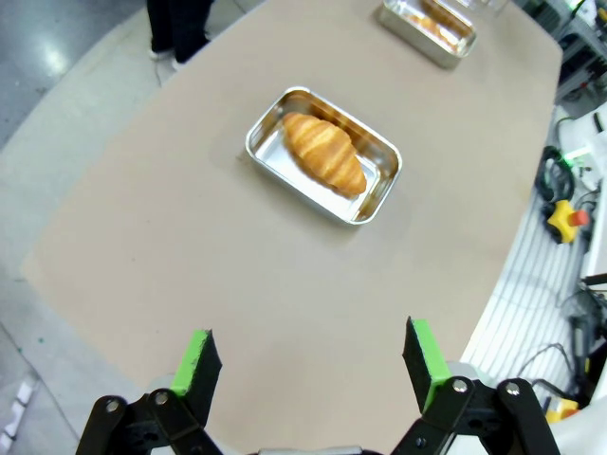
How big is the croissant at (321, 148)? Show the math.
Physical span ≈ 14.0 cm
Opposite edges: (283, 119), (365, 181)
Span in the image = sqrt((365 - 283)^2 + (181 - 119)^2) = 103 px
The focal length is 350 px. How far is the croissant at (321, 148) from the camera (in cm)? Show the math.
Distance = focal length * physical span / span in the image = 350 * 14.0 / 103 = 47.6 cm
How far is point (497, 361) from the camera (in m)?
0.619
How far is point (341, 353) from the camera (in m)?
0.429
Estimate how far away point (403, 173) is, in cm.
49.7
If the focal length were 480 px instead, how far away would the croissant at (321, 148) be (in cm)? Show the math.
Distance = focal length * physical span / span in the image = 480 * 14.0 / 103 = 65.2 cm
